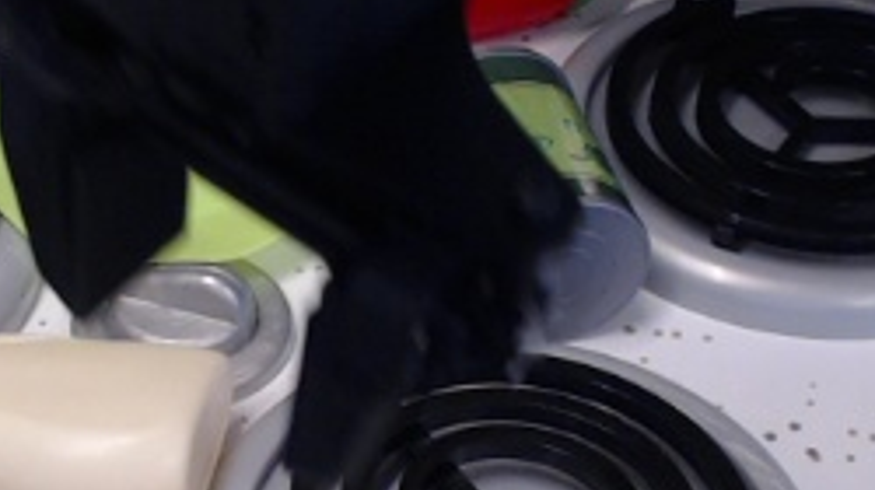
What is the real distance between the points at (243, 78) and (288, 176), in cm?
2.2
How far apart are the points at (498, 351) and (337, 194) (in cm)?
3.1
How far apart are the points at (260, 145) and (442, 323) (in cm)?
3.6
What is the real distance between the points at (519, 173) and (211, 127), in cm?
4.9
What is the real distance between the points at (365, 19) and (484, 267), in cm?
3.6
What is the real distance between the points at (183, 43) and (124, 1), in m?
0.01
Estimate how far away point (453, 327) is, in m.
0.29
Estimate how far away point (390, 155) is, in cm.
27.3
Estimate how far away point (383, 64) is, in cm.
28.3
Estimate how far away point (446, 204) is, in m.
0.27
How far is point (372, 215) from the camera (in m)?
0.29
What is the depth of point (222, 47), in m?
0.27
